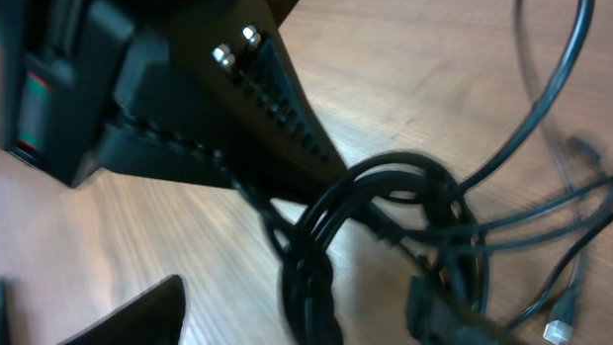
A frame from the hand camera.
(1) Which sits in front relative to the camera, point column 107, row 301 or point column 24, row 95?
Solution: point column 24, row 95
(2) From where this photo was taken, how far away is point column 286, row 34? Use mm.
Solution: 427
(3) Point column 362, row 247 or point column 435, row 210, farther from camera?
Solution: point column 362, row 247
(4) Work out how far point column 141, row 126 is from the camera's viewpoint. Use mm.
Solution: 85
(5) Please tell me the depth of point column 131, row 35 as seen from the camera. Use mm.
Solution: 66
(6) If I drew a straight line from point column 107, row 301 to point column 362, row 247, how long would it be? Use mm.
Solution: 228
